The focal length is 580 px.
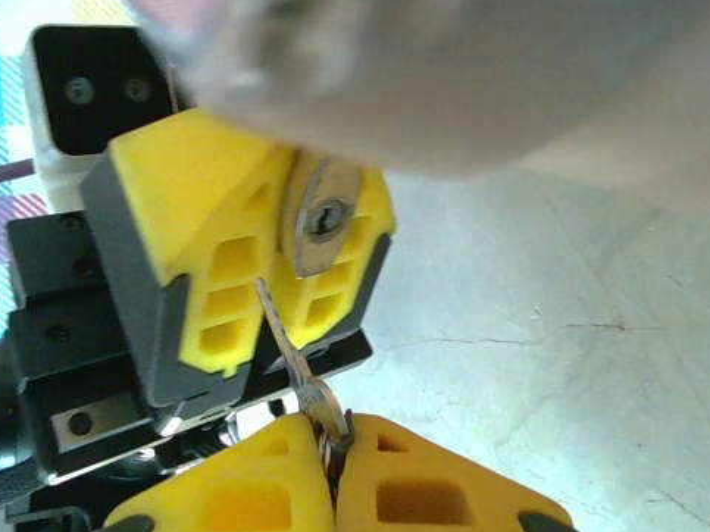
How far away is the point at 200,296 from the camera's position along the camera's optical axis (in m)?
0.113

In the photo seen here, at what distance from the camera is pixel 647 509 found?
0.172 meters

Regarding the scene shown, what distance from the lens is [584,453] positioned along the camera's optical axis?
19.2 cm

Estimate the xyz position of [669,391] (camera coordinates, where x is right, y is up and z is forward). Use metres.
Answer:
(0.084, -0.033, 0.160)

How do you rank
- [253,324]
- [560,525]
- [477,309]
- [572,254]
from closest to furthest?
[560,525] → [253,324] → [572,254] → [477,309]

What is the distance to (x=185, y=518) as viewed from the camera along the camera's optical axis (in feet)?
0.211

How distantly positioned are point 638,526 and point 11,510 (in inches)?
8.89

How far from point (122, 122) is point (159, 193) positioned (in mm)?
85

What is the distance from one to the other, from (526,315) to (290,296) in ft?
0.358

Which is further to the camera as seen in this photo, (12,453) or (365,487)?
(12,453)

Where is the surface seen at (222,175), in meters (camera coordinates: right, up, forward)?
(-0.024, 0.017, 0.105)

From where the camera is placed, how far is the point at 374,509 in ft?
0.222

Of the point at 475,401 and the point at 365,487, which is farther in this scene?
the point at 475,401

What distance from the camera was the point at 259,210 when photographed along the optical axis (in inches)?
4.30

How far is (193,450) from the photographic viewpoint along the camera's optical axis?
0.610ft

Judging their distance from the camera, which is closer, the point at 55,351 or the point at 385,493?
the point at 385,493

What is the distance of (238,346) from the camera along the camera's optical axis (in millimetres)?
131

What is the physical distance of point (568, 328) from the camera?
0.629ft

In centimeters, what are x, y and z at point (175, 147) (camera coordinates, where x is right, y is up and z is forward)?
(-3.5, 2.3, 10.9)

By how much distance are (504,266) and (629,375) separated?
6.0 centimetres

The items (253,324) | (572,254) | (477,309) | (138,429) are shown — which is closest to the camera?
(253,324)

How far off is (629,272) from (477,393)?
97 millimetres

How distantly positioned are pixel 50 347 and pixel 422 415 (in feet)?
0.626
